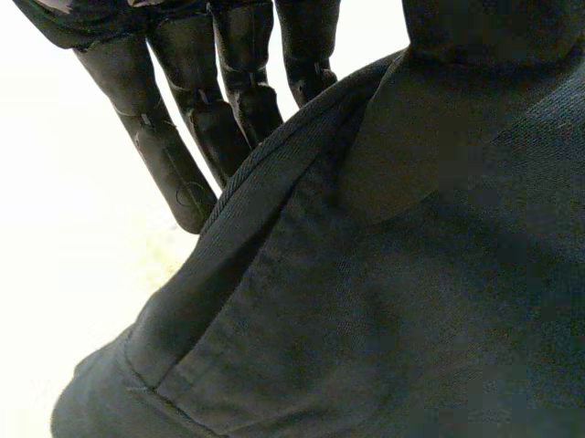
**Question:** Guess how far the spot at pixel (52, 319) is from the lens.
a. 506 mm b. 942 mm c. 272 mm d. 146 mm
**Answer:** a. 506 mm

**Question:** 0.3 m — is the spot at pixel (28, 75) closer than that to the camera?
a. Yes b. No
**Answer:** b. No

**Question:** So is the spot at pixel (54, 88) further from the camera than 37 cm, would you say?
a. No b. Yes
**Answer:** b. Yes

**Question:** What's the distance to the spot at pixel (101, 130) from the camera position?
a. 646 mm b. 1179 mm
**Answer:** a. 646 mm

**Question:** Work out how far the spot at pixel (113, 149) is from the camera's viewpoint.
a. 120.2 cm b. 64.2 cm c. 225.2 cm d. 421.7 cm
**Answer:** b. 64.2 cm

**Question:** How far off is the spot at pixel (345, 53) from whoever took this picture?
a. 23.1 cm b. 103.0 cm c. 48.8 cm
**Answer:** b. 103.0 cm

